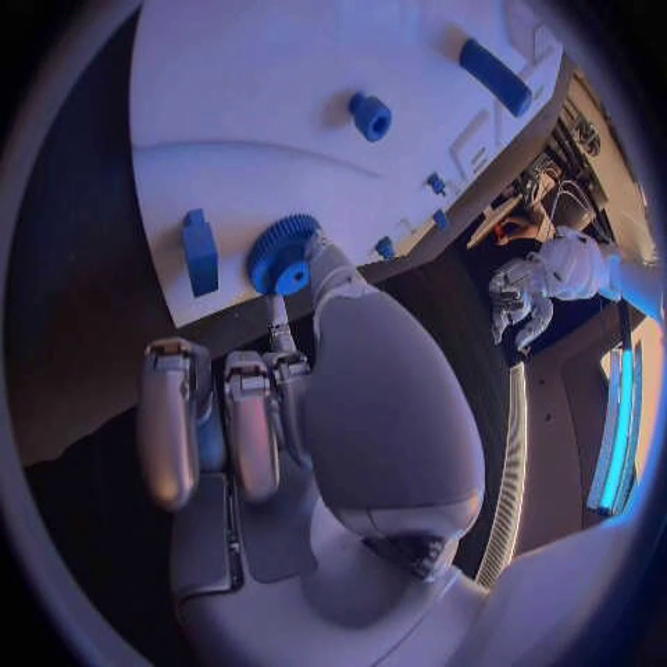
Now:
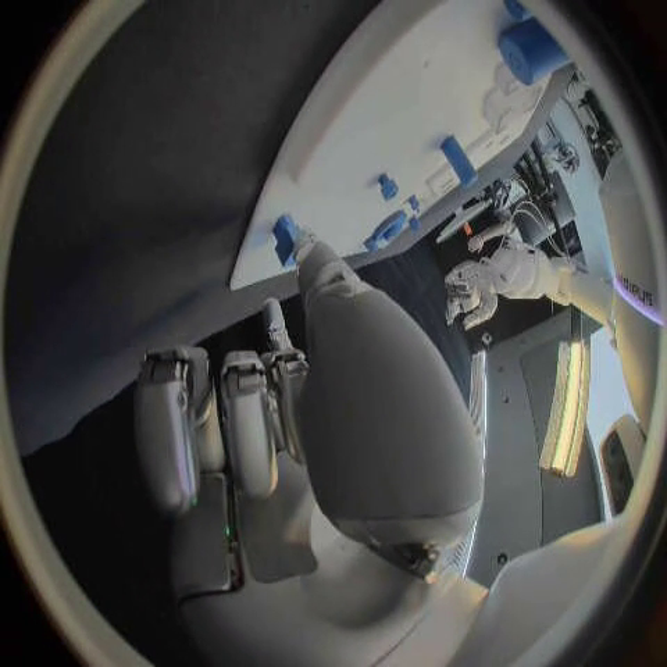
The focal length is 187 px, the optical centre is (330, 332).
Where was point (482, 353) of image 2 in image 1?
[520, 365]
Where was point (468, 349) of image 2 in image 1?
[506, 361]
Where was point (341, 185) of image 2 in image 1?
[281, 128]
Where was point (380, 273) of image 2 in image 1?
[409, 286]
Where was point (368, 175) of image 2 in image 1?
[335, 103]
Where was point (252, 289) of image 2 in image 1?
[223, 317]
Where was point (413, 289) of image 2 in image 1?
[445, 301]
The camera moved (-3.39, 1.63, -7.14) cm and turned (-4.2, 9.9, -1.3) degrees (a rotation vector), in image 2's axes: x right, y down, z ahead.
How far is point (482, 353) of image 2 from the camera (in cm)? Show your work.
In image 1: (520, 365)
Lens distortion: too large to triangulate
Depth ≈ 230.4 cm
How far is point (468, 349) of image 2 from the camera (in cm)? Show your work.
In image 1: (506, 361)
Lens distortion: too large to triangulate
Depth ≈ 229.9 cm
